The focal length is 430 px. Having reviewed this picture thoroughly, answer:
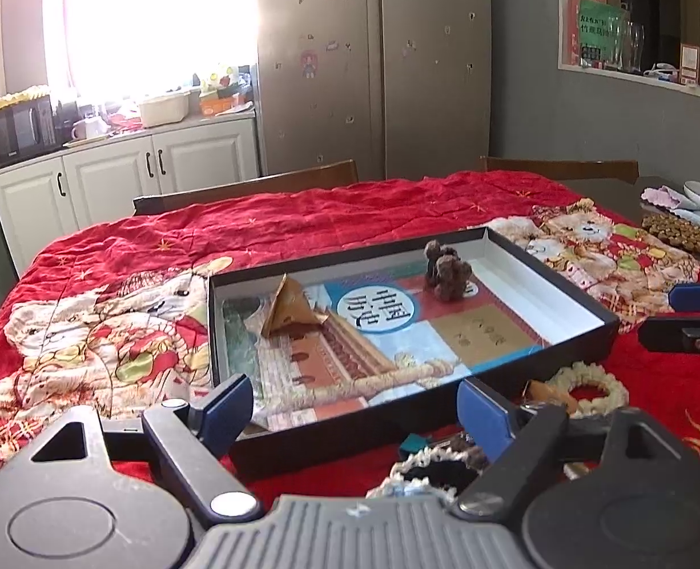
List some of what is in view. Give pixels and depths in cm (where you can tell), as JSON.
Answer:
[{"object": "cream crocheted ring", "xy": [590, 391]}, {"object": "picture book", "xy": [365, 339], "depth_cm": 36.4}, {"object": "wooden bead mat", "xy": [679, 233], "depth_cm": 56.3}, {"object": "shallow black box", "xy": [425, 402], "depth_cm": 26.1}, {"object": "tan pyramid packet", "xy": [288, 308], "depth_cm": 36.1}]

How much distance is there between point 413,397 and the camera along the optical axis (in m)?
0.255

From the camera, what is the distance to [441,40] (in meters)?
1.397

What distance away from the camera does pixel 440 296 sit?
0.405 meters

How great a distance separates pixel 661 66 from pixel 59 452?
1.490m

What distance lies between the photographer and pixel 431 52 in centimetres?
141.2

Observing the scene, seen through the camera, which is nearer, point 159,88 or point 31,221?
point 31,221

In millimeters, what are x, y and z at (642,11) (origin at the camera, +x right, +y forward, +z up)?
(2015, 1960, 1892)

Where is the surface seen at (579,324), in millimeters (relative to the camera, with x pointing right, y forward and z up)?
(212, 352, -38)

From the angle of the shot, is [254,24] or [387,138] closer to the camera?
[254,24]

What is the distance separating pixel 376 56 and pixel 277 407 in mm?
1418

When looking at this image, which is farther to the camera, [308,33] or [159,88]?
[159,88]

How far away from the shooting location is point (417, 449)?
9.76 inches

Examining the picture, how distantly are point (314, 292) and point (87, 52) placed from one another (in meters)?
2.269

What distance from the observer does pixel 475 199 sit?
679 mm

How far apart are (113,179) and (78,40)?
3.095 ft

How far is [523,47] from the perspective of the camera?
135.8cm

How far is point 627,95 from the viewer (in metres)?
0.979
